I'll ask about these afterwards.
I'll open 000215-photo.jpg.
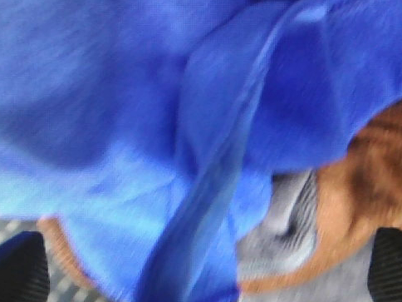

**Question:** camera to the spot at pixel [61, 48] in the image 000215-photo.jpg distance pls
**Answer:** 11.4 cm.

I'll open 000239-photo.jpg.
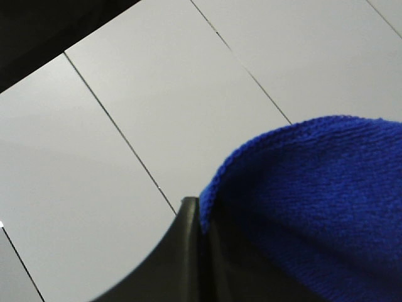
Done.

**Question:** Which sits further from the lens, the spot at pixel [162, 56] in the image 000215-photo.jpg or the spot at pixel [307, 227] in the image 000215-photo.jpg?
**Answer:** The spot at pixel [307, 227] in the image 000215-photo.jpg.

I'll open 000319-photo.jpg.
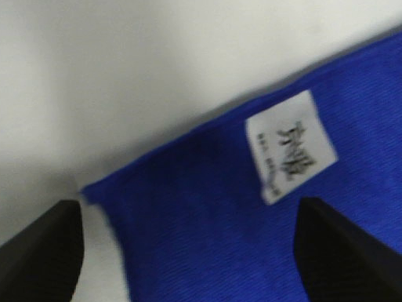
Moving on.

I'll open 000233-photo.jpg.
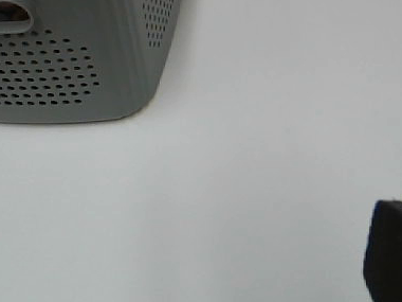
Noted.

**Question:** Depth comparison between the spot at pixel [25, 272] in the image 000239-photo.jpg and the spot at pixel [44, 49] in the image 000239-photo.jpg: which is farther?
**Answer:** The spot at pixel [44, 49] in the image 000239-photo.jpg.

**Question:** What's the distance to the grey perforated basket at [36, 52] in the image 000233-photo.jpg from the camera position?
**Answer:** 37.9 cm.

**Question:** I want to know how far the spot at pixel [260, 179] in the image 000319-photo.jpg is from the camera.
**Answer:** 14.0 cm.

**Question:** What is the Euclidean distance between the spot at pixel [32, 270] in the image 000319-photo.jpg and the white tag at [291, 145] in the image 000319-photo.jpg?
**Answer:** 9.4 cm.

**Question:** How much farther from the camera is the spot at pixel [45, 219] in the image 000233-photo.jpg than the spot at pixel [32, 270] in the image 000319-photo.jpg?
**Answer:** 32.9 cm.

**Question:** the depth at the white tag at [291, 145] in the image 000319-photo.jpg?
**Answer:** 14.2 cm.

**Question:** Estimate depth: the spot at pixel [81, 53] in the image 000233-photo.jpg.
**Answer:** 38.2 cm.

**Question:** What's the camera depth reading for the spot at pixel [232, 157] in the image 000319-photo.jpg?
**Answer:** 13.6 cm.

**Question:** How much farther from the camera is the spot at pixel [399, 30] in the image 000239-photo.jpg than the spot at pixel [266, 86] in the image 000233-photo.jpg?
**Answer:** 37.9 cm.

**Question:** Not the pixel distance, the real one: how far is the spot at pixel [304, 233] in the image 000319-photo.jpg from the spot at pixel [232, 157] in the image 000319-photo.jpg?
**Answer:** 3.5 cm.

